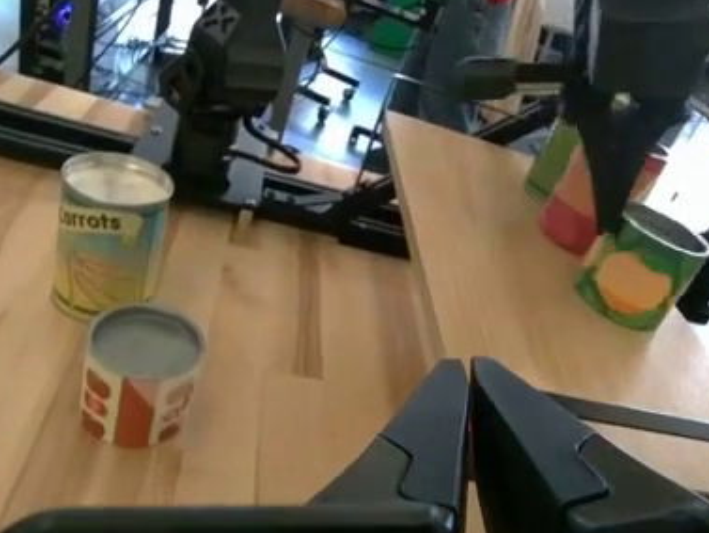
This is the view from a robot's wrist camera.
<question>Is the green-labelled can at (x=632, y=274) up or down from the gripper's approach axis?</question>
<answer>down</answer>
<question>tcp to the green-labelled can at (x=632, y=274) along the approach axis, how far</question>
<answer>250 mm</answer>
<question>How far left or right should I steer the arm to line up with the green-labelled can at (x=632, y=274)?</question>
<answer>123 mm right</answer>
